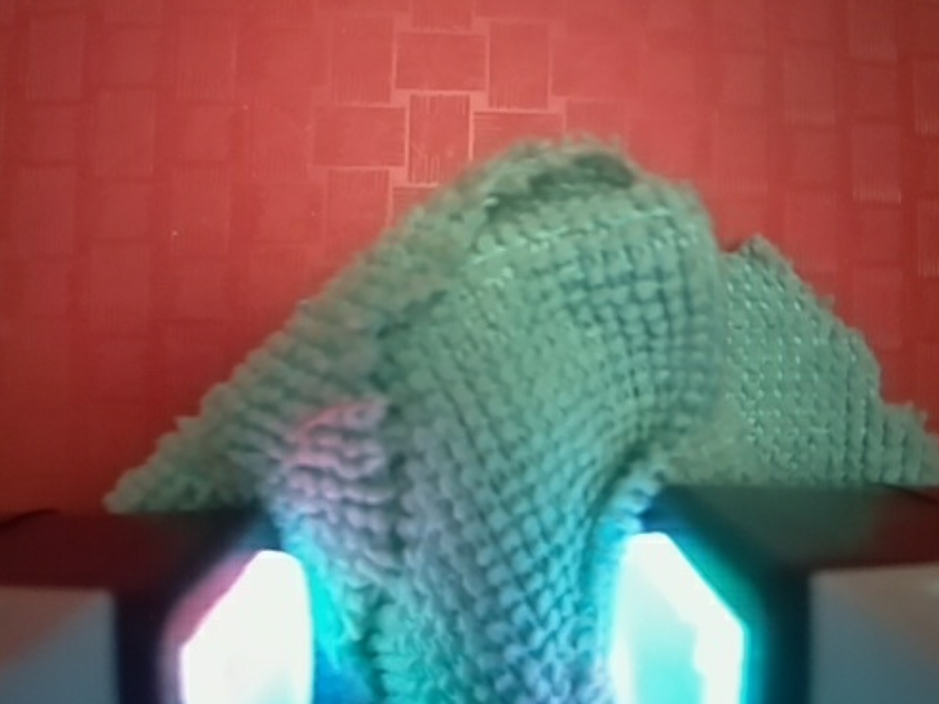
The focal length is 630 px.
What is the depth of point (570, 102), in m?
0.07
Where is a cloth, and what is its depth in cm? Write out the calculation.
Pixel: (471, 504)
Endpoints: (318, 660), (779, 255)
Size in pixels = √((779 − 318)² + (660 − 255)²) = 614 px
Real size ≈ 6.8 cm
Distance = focal length × real size / size in pixels = 630 × 6.8 / 614 = 7.0 cm
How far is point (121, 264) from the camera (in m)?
0.07
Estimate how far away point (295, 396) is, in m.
0.07
